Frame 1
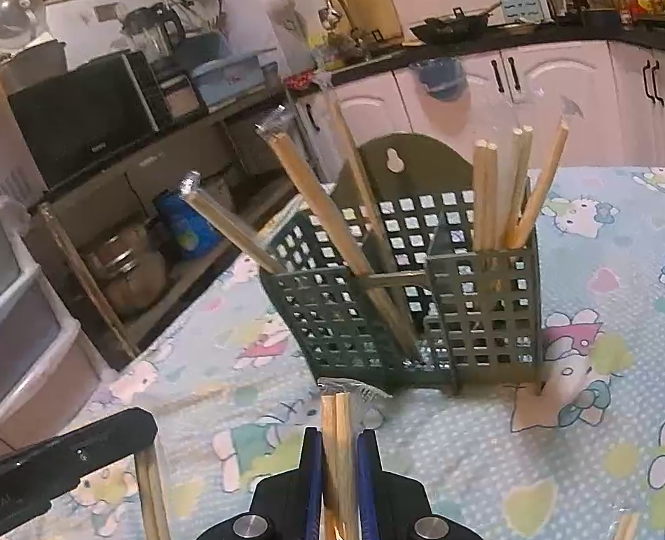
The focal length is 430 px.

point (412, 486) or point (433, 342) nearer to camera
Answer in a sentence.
Depth-wise, of point (412, 486) and point (433, 342), the nearer is point (412, 486).
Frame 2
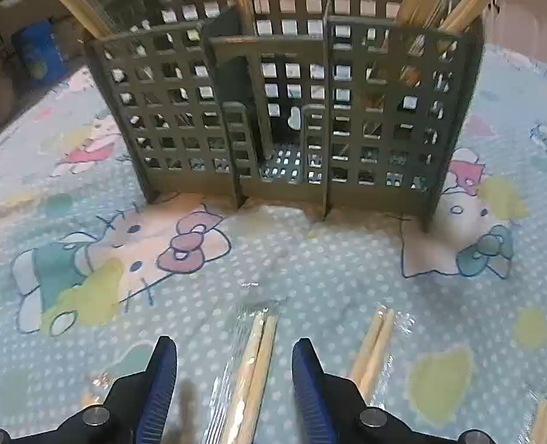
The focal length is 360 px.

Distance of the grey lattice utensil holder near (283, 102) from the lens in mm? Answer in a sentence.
Measured from the camera, the grey lattice utensil holder near (283, 102) is 225 millimetres away.
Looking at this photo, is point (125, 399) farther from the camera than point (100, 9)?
No
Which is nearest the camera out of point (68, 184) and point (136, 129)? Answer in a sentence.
For point (68, 184) versus point (136, 129), closer to the camera is point (136, 129).
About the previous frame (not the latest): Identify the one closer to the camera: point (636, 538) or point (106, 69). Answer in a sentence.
From the camera's viewpoint, the closer of point (636, 538) and point (106, 69) is point (636, 538).
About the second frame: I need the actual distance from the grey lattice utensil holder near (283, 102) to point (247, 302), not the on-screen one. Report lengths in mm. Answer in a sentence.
Measured point to point, the grey lattice utensil holder near (283, 102) and point (247, 302) are 133 millimetres apart.
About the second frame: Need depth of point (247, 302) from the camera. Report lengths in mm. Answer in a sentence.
Seen from the camera, point (247, 302) lies at a depth of 159 millimetres.
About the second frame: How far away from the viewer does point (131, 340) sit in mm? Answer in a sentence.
Along the camera's viewing axis, point (131, 340) is 148 millimetres out.
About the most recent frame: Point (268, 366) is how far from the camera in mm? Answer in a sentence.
The camera's distance to point (268, 366) comes out to 137 millimetres.
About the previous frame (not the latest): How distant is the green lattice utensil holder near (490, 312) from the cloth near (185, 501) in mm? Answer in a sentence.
The segment joining the cloth near (185, 501) and the green lattice utensil holder near (490, 312) has a length of 252 millimetres.
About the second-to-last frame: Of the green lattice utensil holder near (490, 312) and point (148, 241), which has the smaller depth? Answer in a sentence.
For the green lattice utensil holder near (490, 312) versus point (148, 241), closer to the camera is the green lattice utensil holder near (490, 312).
